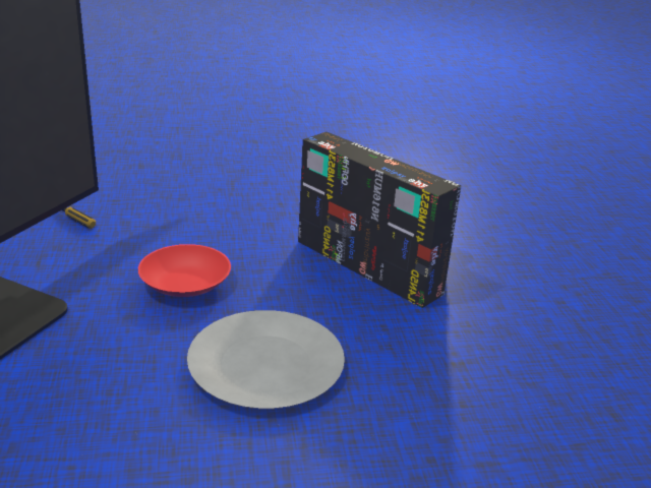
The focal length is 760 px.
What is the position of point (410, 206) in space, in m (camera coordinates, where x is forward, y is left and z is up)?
(1.132, -0.126, 0.055)

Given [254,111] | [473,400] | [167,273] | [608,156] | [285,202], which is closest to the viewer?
[473,400]

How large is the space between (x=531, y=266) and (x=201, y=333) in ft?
1.936

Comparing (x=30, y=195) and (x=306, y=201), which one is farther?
(x=306, y=201)

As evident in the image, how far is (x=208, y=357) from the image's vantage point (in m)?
1.033

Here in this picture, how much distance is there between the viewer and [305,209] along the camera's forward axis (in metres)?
1.300

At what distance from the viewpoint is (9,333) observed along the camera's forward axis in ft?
3.457

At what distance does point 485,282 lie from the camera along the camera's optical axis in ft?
4.143

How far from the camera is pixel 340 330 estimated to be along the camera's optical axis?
112.1 centimetres

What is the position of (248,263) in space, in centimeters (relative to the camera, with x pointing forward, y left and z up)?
(127.1, 12.8, -3.3)

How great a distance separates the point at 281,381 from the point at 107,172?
741 millimetres

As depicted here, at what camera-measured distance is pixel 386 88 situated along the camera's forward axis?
212.5 centimetres

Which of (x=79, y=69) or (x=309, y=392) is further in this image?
(x=79, y=69)

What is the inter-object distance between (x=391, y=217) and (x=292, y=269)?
0.201 meters

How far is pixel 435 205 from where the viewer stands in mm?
1098

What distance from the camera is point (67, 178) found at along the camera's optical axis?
115.9cm

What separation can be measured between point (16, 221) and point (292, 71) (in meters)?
1.269
